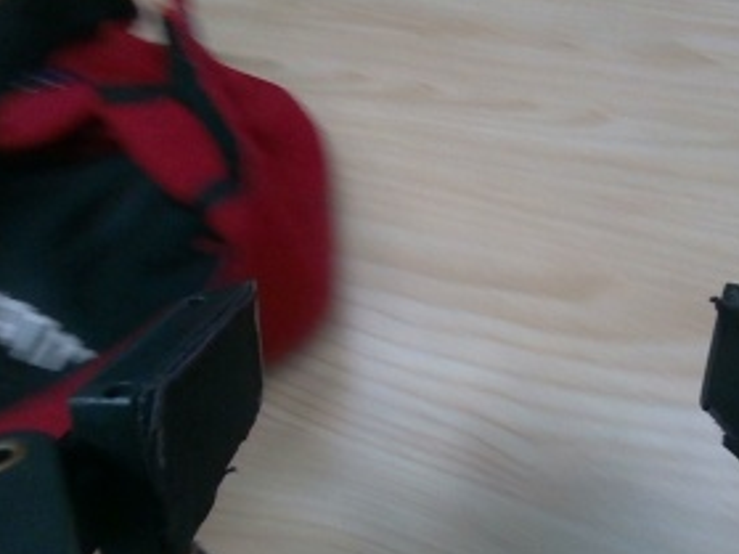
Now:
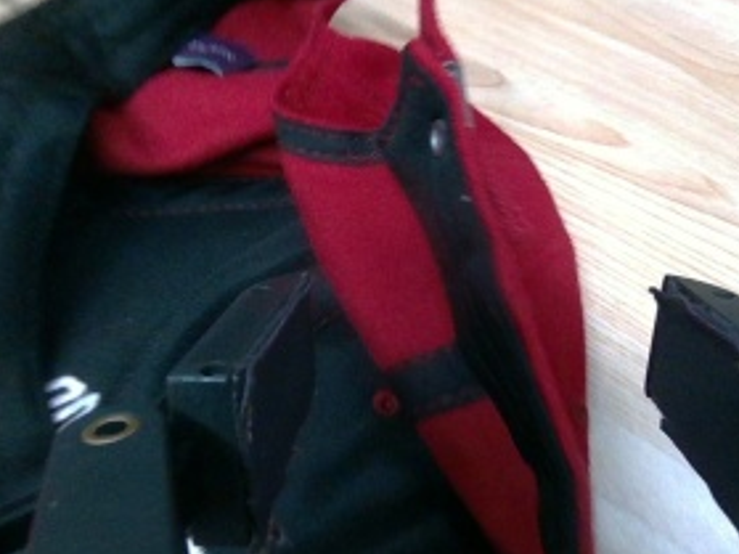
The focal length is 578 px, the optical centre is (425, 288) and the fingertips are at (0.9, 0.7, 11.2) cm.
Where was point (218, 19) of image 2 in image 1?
[48, 58]
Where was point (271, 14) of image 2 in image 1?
[86, 47]
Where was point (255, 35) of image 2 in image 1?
[77, 62]
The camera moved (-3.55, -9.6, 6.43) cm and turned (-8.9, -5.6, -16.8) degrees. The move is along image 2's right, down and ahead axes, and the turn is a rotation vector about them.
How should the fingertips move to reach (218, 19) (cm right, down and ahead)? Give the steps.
Match in image 1: (48, 58)
Lens distortion: small
Corrected for the turn = (48, 58) rotated by (8.9, 5.6, 16.8) degrees = (190, -135)
Parallax in y = -135 - 19 = -154 px
Pixels from centre = -135 - 288 = -423 px
Depth = (focal length × move down - pixels from centre × move ahead) / parallax = (578 × (-9.6) - (-423) × 6.43) / (-154) = (-5548.8 - (-2719.89)) / (-154) = -2828.91 / (-154) = 18.4 cm
Right of the camera = (x - centre x) × depth / focal length = (218 - 425) × 18.4 / 578 = -6.6 cm
Down from the camera = (y - centre y) × depth / focal length = (19 - 288) × 18.4 / 578 = -8.6 cm
Offset = (right, down, depth) - fingertips = (-6.6, -8.6, 18.4) - (0.9, 0.7, 11.2) = (-7.5, -9.3, 7.2) cm
Between the fingers? no
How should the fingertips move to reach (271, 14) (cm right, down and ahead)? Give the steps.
Match in image 1: (86, 47)
Lens distortion: small
Corrected for the turn = (86, 47) rotated by (8.9, 5.6, 16.8) degrees = (229, -138)
Parallax in y = -138 - 14 = -152 px
Pixels from centre = -138 - 288 = -426 px
Depth = (focal length × move down - pixels from centre × move ahead) / parallax = (578 × (-9.6) - (-426) × 6.43) / (-152) = (-5548.8 - (-2739.18)) / (-152) = -2809.62 / (-152) = 18.5 cm
Right of the camera = (x - centre x) × depth / focal length = (271 - 425) × 18.5 / 578 = -4.9 cm
Down from the camera = (y - centre y) × depth / focal length = (14 - 288) × 18.5 / 578 = -8.8 cm
Offset = (right, down, depth) - fingertips = (-4.9, -8.8, 18.5) - (0.9, 0.7, 11.2) = (-5.8, -9.5, 7.3) cm
Between the fingers? no
